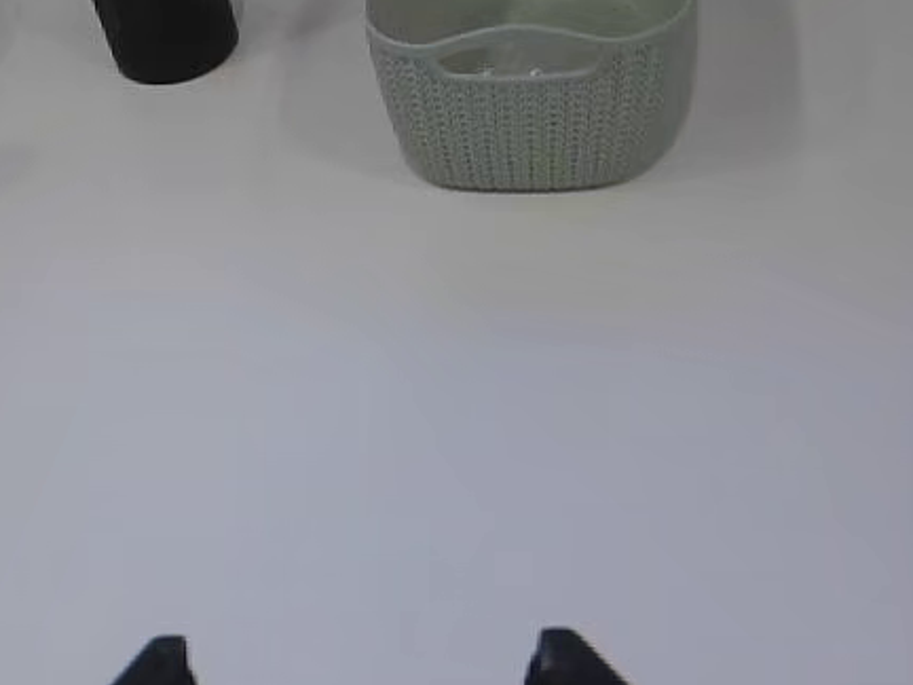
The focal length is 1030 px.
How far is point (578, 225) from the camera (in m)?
0.504
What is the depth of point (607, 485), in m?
0.412
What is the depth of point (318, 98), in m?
0.595
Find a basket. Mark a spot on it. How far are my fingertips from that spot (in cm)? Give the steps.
Where the fingertips would meet: pixel (353, 663), depth ≈ 12.1 cm
Basket: pixel (539, 72), depth ≈ 45.1 cm
Ahead = object depth − fingertip depth = 45.1 − 12.1 = 33.0 cm
Right of the fingertips ≈ 7.7 cm
Down from the fingertips ≈ -18.7 cm
Total distance = √(ahead² + right² + down²) = √(33.0² + 7.7² + (-18.7)²) = 38.7 cm
